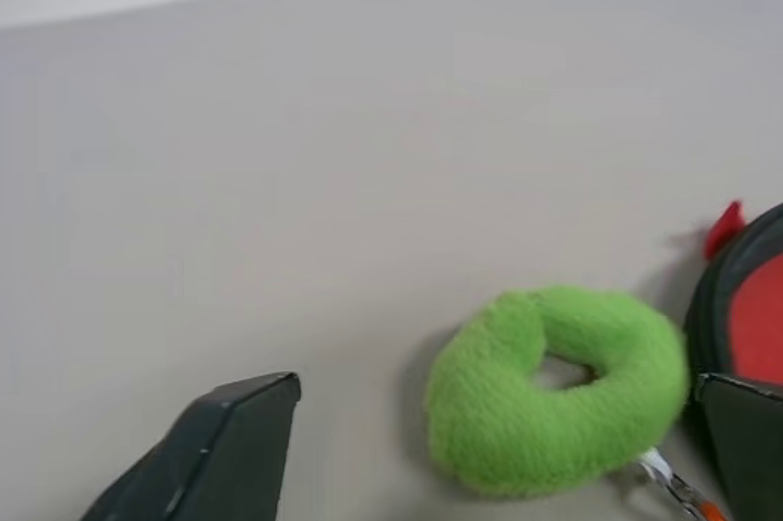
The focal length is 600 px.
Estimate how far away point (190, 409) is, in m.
0.075
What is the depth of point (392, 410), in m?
0.161
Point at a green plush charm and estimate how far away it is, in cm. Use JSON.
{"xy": [515, 437], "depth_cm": 13.7}
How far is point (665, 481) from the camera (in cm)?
14.8
